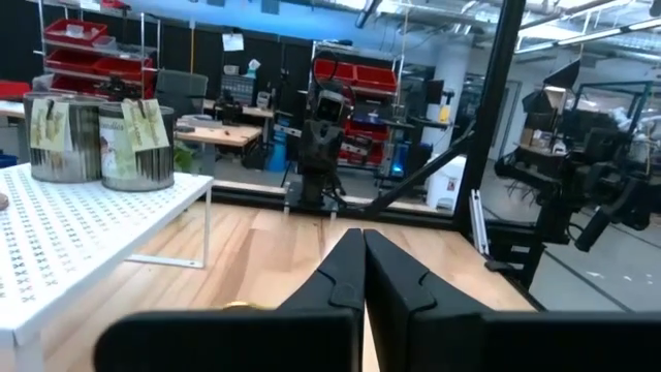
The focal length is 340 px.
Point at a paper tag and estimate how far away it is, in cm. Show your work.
Pixel: (146, 127)
Edges: (142, 108), (149, 148)
Size in pixels = √((149 - 142)² + (148 - 108)²) = 41 px
Real size ≈ 4.2 cm
Depth = focal length × real size / size in pixels = 340 × 4.2 / 41 = 34.8 cm
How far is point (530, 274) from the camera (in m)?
0.826
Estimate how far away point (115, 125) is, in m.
0.349
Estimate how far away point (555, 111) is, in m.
4.441
